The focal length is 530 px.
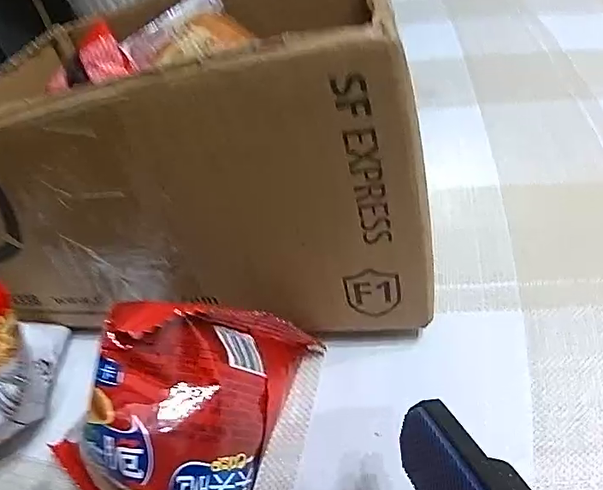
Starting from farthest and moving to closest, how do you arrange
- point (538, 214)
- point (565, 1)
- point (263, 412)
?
point (565, 1) → point (538, 214) → point (263, 412)

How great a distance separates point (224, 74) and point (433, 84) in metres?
0.23

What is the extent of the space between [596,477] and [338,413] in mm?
85

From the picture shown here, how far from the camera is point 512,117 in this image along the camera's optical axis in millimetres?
263

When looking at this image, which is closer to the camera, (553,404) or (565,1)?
(553,404)

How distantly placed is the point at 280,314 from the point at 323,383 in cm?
2.7

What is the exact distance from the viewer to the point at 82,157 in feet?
0.45

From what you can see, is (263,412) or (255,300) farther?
(255,300)

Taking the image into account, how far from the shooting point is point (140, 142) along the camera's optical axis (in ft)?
0.43

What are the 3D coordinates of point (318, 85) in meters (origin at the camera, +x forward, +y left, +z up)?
(0.114, -0.005, 0.035)

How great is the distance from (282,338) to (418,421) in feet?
0.21

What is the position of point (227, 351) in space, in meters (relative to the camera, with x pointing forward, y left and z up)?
(0.135, 0.019, -0.028)

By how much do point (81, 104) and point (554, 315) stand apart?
16.4 centimetres

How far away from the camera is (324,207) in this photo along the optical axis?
0.450 feet

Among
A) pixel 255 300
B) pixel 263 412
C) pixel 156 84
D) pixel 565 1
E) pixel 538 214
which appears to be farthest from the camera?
pixel 565 1

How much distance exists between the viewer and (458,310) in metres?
0.18

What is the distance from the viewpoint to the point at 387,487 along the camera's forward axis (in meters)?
0.14

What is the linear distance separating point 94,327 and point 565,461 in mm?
184

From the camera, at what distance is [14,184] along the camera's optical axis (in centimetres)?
15.0

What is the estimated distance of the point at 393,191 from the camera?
131 mm

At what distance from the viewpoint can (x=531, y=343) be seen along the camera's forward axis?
0.16 metres

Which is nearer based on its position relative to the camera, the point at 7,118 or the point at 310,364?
the point at 7,118

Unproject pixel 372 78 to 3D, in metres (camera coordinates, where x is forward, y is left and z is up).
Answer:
(0.111, -0.017, 0.036)
